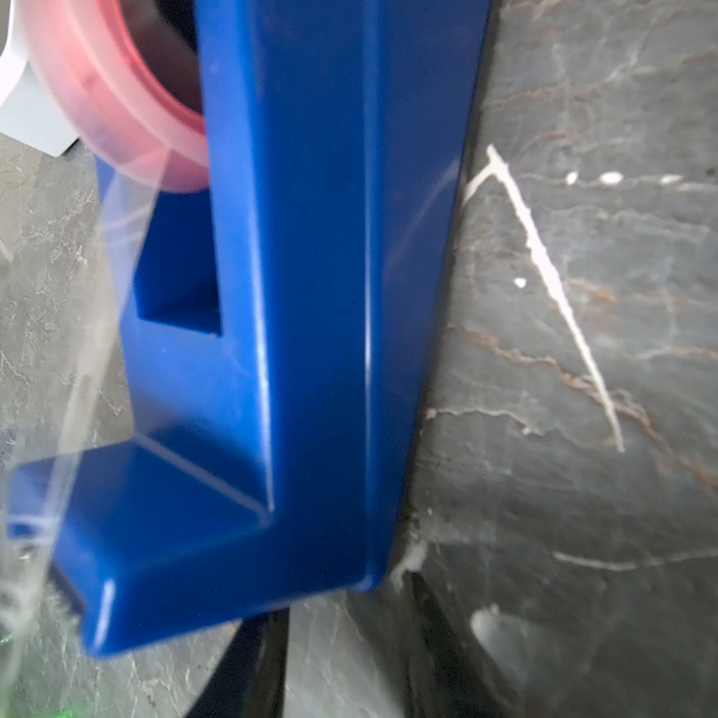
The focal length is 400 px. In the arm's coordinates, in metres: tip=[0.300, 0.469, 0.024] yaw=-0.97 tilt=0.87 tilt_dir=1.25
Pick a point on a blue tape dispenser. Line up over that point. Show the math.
Blue tape dispenser: at (294, 310)
Spot straight below the gripper: (354, 589)
Gap right in the image ~ 0.012 m, ignoring height (the point only appears left of the landing spot because of the viewpoint)
Gap up in the image ~ 0.053 m
Image right, in the arm's axes = (cos(yaw), sin(yaw)) = (cos(-0.97), sin(-0.97)) = (0.565, -0.825)
Image up, in the arm's axes = (-sin(yaw), cos(yaw)) = (0.825, 0.565)
Move = gap right * image right + gap up * image up = 0.012 * (0.565, -0.825) + 0.053 * (0.825, 0.565) = (0.051, 0.020) m
Goal = tip + move = (0.300, 0.469) + (0.051, 0.020) = (0.351, 0.489) m
Distance to move = sqrt(0.051**2 + 0.020**2) = 0.055 m
Already lined up (within 0.02 m)? 0.055 >= 0.02, so no
